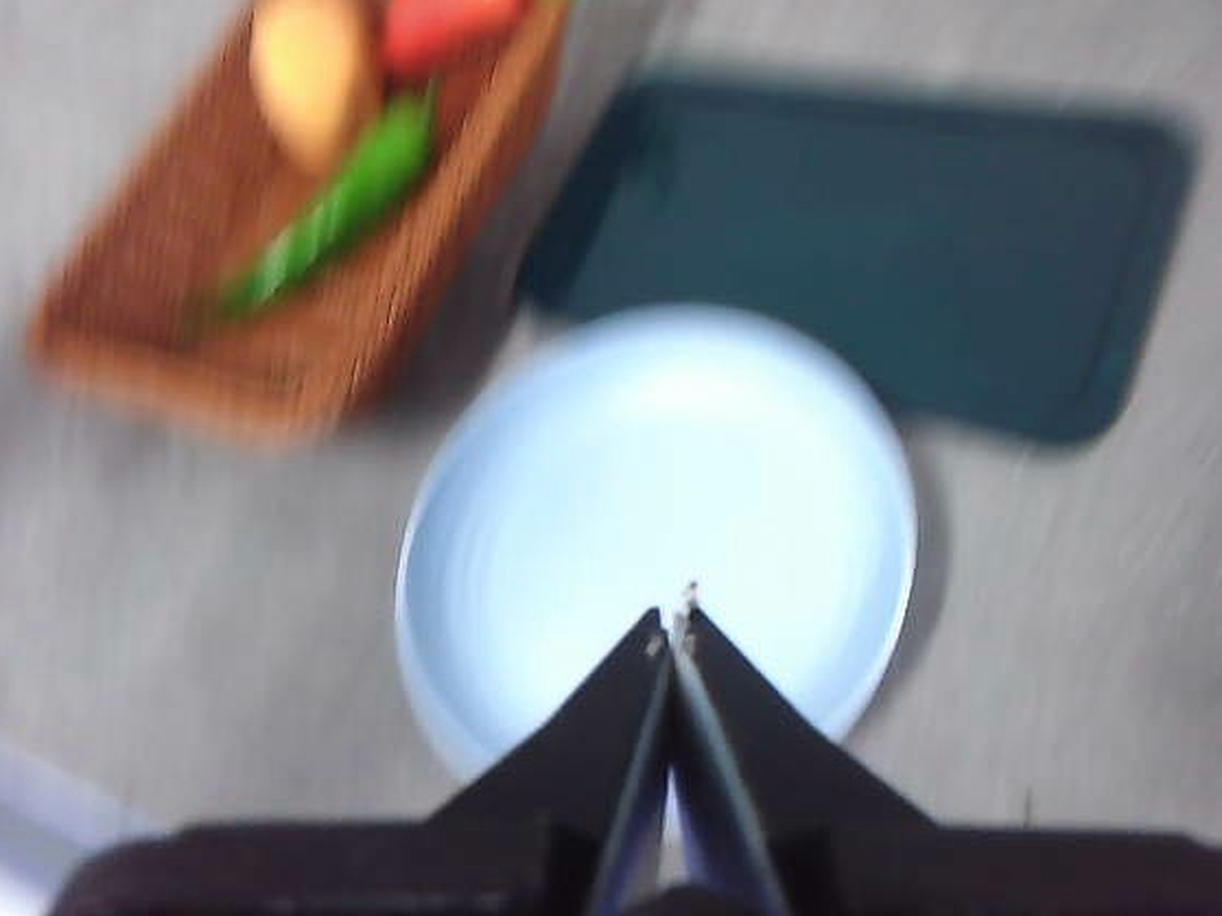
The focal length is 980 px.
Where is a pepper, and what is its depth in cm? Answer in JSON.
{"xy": [390, 156], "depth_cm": 48.7}
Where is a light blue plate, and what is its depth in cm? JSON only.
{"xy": [683, 444], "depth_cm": 41.0}
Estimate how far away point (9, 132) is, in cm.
65.4
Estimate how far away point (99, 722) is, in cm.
42.9
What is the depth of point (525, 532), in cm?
41.3
